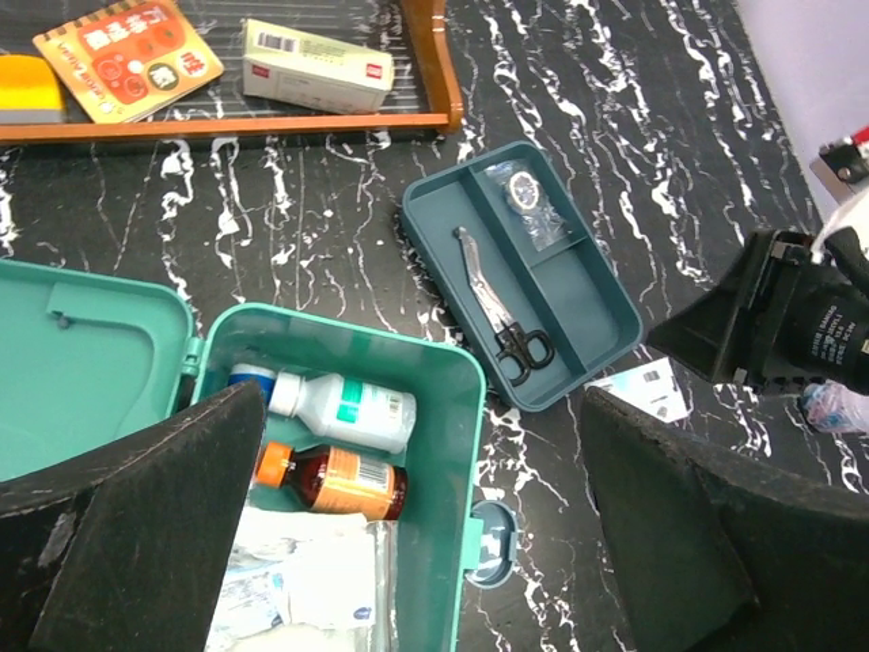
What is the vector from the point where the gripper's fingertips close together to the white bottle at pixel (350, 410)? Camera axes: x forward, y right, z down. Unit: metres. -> (0.214, -0.048, 0.036)
